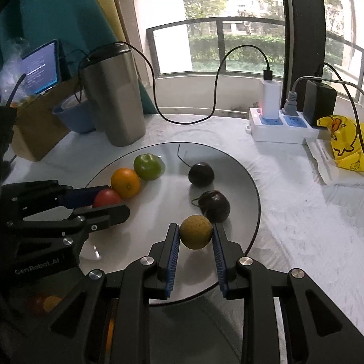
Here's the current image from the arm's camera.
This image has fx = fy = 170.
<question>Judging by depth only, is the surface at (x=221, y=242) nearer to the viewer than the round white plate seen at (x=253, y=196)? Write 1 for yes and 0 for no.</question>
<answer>1</answer>
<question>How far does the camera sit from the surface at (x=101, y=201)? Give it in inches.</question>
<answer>It's about 6 inches away.</answer>
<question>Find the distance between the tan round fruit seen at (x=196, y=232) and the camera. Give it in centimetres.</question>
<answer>I'd estimate 11 centimetres.</answer>
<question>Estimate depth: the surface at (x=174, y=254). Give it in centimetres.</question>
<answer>Depth: 9 centimetres.</answer>
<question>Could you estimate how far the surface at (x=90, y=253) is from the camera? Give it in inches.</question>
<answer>Somewhere near 5 inches.</answer>
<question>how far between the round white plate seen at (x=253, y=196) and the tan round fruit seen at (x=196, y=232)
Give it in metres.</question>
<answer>About 0.06 metres apart.</answer>
